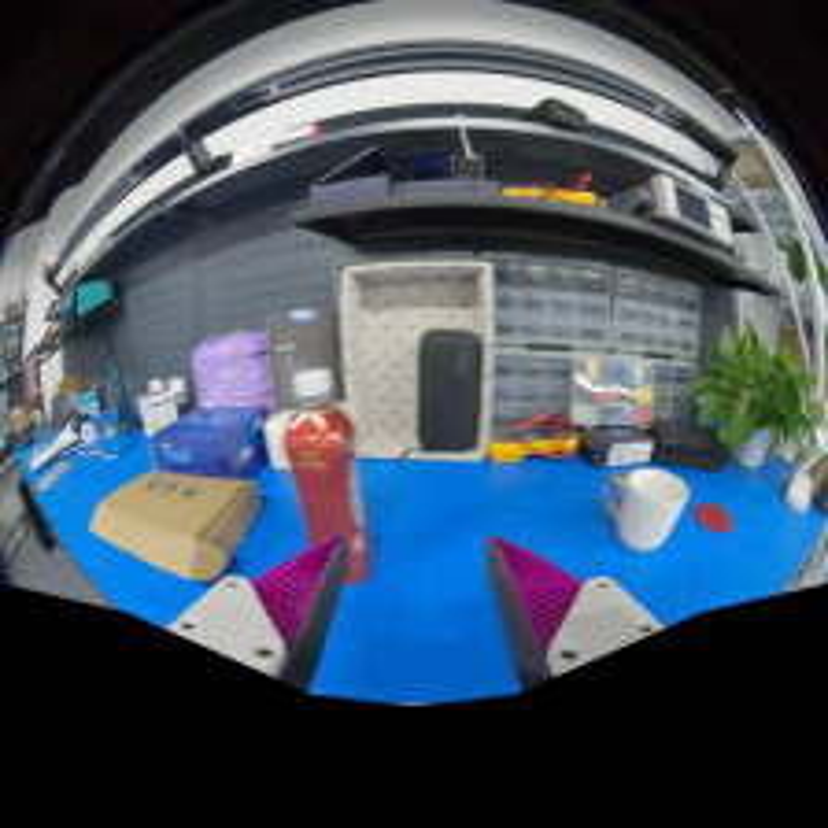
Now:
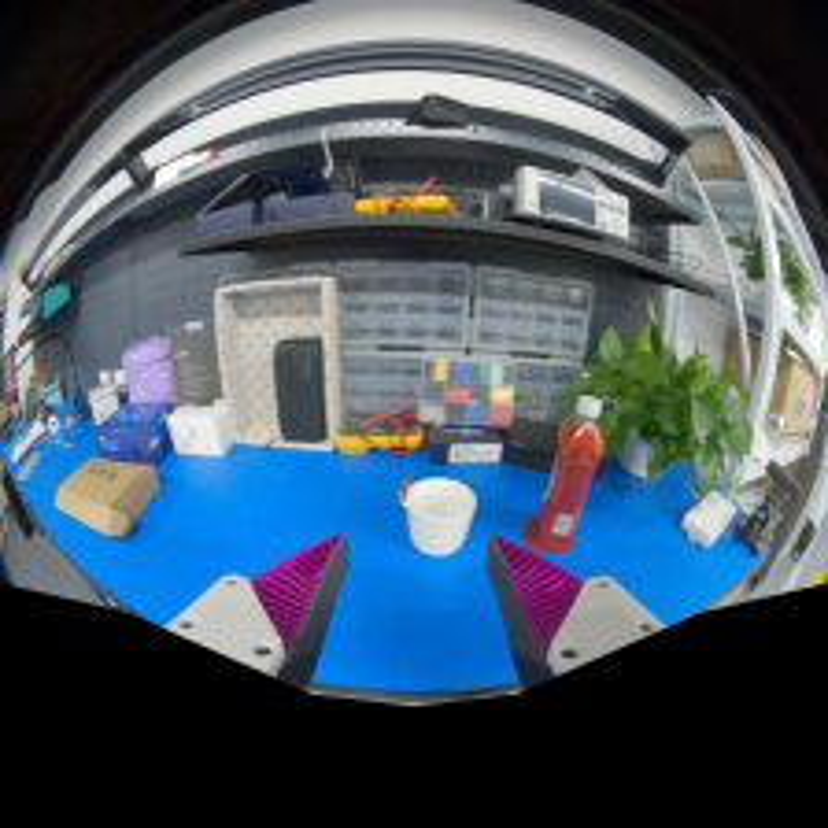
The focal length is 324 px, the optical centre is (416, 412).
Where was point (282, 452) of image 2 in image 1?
[421, 464]
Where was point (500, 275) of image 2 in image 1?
[633, 276]
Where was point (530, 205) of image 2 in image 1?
[672, 209]
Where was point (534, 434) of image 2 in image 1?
[680, 431]
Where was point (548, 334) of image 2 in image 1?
[671, 335]
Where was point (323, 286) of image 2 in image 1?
[484, 271]
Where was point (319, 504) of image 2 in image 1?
[502, 517]
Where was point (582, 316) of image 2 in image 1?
[693, 318]
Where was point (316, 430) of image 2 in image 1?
[466, 437]
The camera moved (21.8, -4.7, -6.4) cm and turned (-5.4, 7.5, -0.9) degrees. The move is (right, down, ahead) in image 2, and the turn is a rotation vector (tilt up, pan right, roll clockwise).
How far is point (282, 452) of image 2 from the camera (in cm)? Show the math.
Same point in image 1: (421, 464)
Lens distortion: too large to triangulate
Estimated depth ≈ 64.5 cm
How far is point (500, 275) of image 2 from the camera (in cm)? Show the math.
Same point in image 1: (633, 276)
Lens distortion: too large to triangulate
Estimated depth ≈ 60.7 cm
